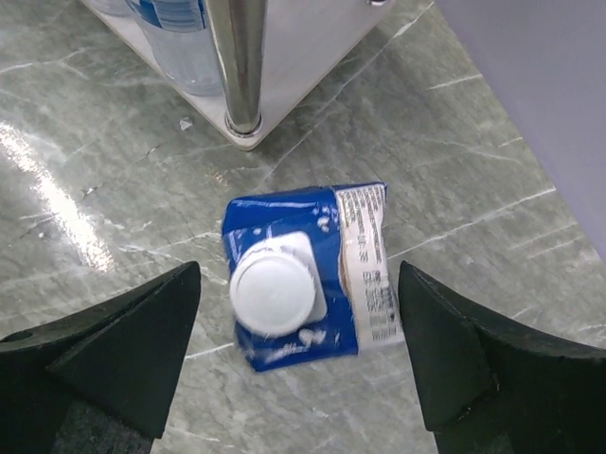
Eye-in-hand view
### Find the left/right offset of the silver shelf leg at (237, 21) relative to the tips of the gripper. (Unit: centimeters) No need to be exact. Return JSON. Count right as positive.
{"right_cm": -2}

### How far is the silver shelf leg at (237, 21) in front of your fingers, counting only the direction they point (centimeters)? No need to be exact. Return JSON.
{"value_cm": 7}

